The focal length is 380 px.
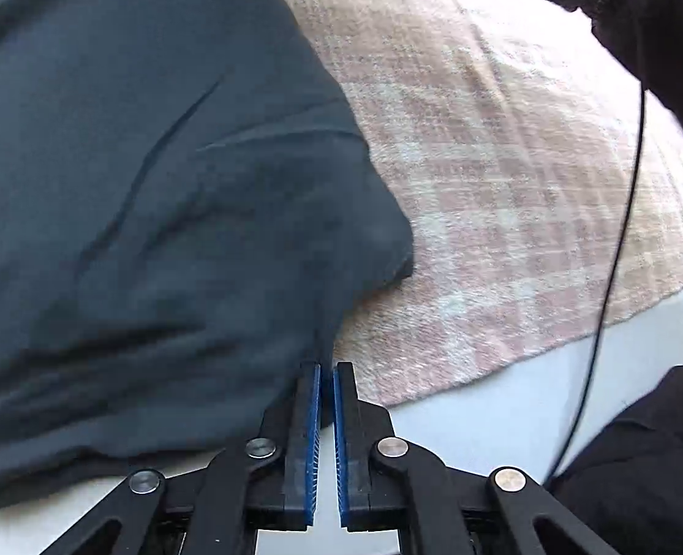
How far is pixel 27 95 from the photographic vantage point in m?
0.116

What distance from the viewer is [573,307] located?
0.175 meters

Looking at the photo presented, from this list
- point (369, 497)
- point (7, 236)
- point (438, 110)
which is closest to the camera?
point (369, 497)

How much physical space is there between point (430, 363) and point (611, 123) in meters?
0.243

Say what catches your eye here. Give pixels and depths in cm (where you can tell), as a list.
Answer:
- cable (629, 203)
- dark grey-blue garment (87, 177): 11.7 cm
- pink plaid bed cover (517, 152): 19.1 cm

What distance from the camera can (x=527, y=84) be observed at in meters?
0.209

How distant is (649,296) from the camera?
189 mm

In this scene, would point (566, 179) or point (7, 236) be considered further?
point (566, 179)

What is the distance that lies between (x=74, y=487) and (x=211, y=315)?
9.8cm

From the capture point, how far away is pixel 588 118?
21.6 cm

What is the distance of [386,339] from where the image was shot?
153 millimetres

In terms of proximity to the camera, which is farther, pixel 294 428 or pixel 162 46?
pixel 162 46

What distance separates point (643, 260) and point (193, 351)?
0.873 feet

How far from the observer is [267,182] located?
132mm

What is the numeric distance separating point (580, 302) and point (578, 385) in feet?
0.146

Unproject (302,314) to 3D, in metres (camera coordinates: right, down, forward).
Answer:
(-0.014, 0.013, 0.132)

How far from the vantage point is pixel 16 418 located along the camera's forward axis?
0.096m

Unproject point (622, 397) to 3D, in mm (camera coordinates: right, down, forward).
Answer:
(166, 71, 170)
